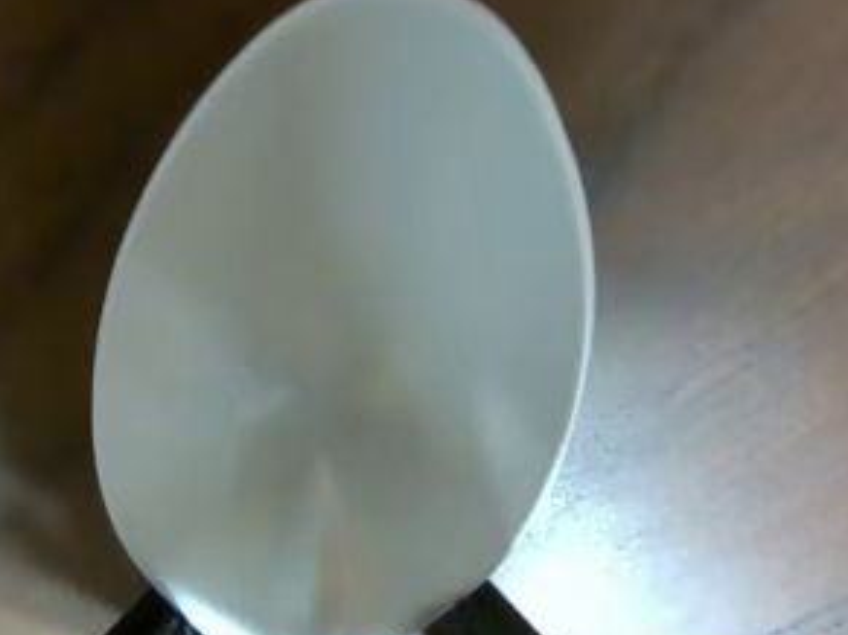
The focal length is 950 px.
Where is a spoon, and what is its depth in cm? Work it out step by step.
Pixel: (345, 342)
Edge pixels: (115, 265), (523, 519)
Apparent size = sqrt((523 - 115)**2 + (519 - 265)**2) = 481 px
Physical size ~ 4.2 cm
Distance = focal length * physical size / apparent size = 950 * 4.2 / 481 = 8.3 cm
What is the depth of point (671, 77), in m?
0.074
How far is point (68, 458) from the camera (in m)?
0.086
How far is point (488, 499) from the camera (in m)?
0.083
